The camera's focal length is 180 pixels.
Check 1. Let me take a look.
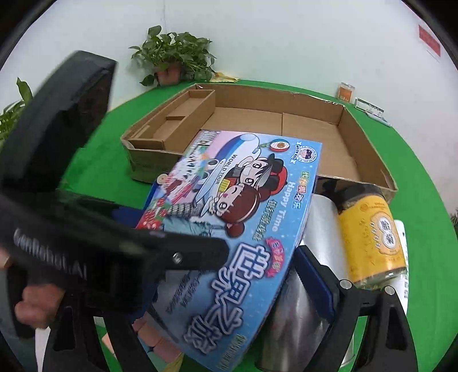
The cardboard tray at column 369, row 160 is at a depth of 28 cm.
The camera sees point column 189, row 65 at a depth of 75 cm.
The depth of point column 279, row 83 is 78 cm.
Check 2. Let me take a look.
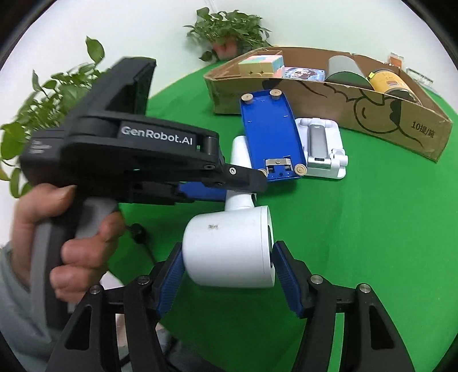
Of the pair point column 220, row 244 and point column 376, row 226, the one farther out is point column 376, row 226.
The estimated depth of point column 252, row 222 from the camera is 11 cm.
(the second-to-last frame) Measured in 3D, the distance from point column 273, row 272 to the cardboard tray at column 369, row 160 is 35 cm.
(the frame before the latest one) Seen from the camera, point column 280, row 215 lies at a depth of 11 cm.
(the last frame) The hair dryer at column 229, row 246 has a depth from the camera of 10 cm.
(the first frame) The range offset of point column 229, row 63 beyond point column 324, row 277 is 70 cm.
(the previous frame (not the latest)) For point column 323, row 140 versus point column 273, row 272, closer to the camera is point column 273, row 272.
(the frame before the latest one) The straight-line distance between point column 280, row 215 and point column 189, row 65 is 101 cm.
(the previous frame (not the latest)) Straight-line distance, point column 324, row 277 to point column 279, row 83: 100 cm.
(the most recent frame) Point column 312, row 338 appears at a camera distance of 4 cm.
